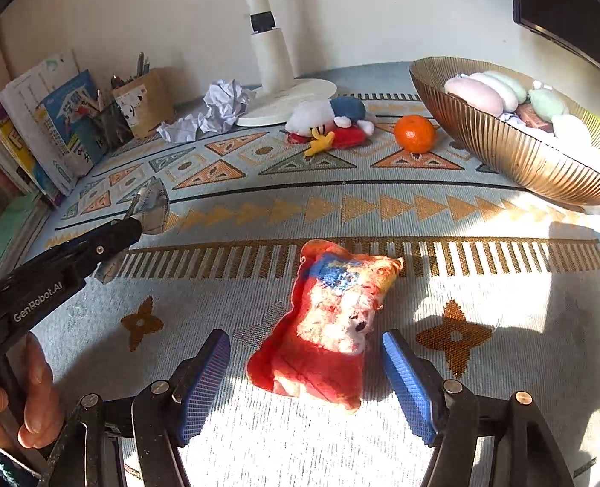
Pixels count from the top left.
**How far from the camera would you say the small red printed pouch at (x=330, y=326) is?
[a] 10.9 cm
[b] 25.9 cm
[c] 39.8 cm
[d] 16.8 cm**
a

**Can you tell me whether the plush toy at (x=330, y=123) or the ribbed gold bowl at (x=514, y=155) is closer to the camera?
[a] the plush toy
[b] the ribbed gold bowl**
b

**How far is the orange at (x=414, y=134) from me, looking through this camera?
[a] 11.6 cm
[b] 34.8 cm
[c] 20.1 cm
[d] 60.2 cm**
c

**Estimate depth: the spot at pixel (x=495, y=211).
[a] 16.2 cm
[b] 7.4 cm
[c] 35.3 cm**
a

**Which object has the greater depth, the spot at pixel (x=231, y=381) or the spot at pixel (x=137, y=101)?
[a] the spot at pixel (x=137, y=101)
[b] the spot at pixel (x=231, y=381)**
a

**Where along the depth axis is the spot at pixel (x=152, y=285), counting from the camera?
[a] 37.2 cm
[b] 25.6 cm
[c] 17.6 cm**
c

